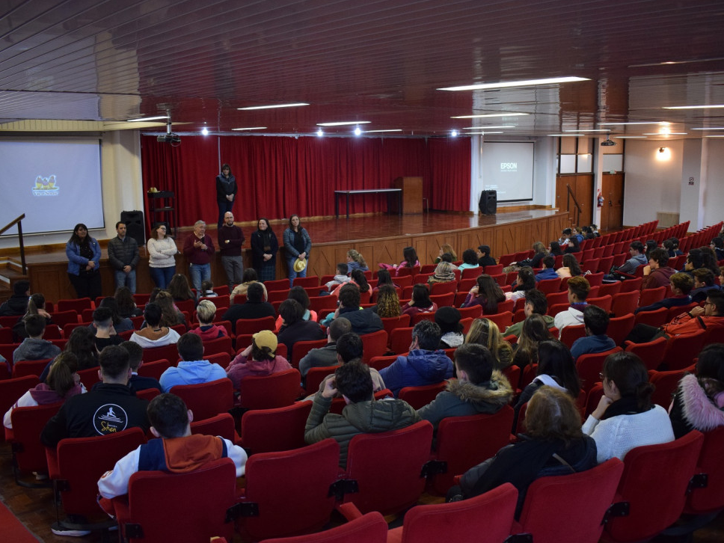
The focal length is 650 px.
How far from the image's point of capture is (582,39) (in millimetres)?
3920

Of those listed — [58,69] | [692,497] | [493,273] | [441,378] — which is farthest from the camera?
[493,273]

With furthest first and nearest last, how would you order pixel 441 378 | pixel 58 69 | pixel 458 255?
pixel 458 255 → pixel 58 69 → pixel 441 378

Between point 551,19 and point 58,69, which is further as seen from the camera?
point 58,69

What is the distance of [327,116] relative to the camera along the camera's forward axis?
1102cm

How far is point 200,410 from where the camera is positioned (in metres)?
4.32

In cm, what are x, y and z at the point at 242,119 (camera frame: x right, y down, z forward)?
(-211, -270, 1159)

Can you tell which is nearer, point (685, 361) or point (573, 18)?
point (573, 18)

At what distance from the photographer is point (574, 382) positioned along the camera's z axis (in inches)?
152

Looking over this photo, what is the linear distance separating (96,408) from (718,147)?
24360mm

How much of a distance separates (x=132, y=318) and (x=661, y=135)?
18.3 m

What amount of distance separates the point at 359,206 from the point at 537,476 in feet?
62.2

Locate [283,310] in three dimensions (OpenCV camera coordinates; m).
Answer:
(-0.69, 0.34, 5.73)

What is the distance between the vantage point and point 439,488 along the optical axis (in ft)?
12.0

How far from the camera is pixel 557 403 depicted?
2747mm

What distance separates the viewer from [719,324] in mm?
5746

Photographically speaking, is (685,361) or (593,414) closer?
(593,414)

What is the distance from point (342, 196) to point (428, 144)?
378cm

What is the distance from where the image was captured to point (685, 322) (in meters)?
5.97

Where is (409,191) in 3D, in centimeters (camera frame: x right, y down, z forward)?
(155, -262, 2116)

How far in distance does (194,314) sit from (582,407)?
200 inches

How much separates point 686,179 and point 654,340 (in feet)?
66.0

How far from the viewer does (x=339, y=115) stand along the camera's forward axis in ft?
35.8
